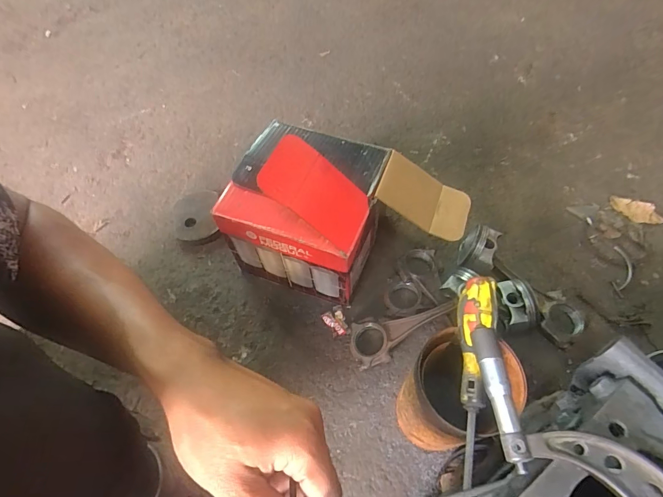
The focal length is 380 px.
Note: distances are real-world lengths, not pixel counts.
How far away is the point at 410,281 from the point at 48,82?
1.080m

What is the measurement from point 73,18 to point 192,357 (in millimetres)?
1416

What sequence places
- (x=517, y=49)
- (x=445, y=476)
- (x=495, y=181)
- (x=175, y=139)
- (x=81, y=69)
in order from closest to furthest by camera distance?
(x=445, y=476)
(x=495, y=181)
(x=175, y=139)
(x=517, y=49)
(x=81, y=69)

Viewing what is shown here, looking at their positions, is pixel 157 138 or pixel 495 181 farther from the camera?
pixel 157 138

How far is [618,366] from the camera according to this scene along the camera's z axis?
27.3 cm

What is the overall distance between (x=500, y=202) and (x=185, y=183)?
596 millimetres

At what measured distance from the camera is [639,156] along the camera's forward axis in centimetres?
71.4

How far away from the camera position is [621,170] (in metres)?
0.702

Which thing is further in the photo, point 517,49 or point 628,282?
point 517,49

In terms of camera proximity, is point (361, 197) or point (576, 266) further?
point (576, 266)

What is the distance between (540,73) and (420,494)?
88.0cm

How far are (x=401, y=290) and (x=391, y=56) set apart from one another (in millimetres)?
618

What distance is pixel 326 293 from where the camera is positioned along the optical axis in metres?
0.570

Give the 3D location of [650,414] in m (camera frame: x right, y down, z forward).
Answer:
(0.212, 0.111, 0.252)

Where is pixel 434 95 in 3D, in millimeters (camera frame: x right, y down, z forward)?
(227, -338, 837)

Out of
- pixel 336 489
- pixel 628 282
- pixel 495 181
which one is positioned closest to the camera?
pixel 336 489

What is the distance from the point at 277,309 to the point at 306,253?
6.01 inches

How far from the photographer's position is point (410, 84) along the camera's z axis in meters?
0.868

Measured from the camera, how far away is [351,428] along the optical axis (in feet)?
1.641

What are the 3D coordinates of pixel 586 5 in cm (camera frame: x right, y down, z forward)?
(66.5, -63.4, 98.6)

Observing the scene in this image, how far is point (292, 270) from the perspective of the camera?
546 millimetres

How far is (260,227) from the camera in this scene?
1.605ft

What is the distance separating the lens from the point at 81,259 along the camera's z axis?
28.9 cm
